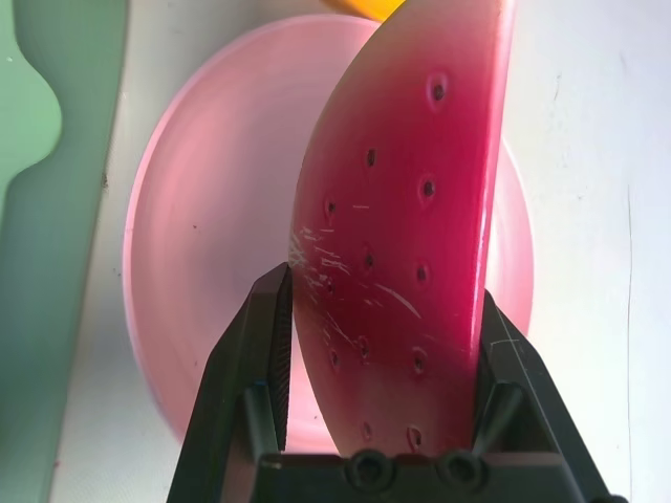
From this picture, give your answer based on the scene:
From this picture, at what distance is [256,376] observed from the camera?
79mm

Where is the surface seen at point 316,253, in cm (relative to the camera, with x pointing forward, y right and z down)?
(11.0, -0.4, 0.1)

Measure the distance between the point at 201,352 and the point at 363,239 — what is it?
0.086 m

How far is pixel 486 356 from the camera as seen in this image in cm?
8.5

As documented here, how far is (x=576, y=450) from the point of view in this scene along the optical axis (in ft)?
0.224

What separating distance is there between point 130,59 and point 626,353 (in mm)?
344

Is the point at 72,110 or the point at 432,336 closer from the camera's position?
the point at 432,336

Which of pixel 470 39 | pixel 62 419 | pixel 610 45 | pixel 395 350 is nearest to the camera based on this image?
pixel 470 39

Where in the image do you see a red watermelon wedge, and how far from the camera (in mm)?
(403, 210), 84 mm

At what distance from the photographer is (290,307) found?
0.376 feet

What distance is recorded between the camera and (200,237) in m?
0.150

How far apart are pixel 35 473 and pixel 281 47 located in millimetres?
174

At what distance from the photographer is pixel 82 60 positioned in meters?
0.133

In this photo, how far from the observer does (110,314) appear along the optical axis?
13.5cm

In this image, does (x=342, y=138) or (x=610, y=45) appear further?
(x=610, y=45)

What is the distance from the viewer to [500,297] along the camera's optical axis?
21.9cm

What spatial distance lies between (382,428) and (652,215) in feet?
1.074

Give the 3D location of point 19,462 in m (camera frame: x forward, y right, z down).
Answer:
(0.121, -0.092, 0.062)
